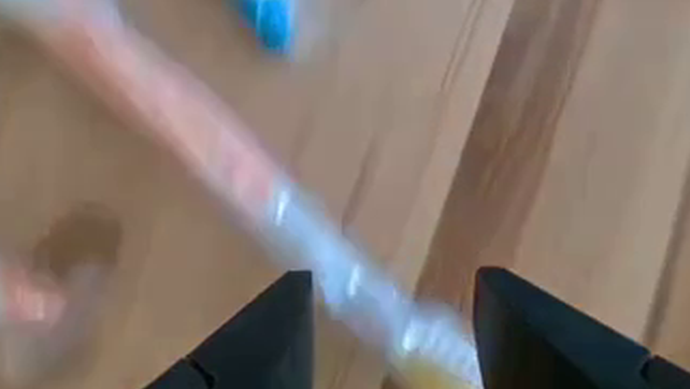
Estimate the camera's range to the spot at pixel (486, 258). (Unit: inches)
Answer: Looks like 5.4 in.
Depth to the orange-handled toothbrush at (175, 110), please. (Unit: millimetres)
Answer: That's 140 mm.
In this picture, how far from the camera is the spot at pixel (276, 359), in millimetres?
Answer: Somewhere near 74 mm.
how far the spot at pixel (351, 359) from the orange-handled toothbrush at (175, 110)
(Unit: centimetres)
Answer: My estimate is 6.1 cm.
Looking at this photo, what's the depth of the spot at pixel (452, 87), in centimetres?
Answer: About 14.3 cm.
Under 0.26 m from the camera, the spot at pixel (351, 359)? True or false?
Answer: True.
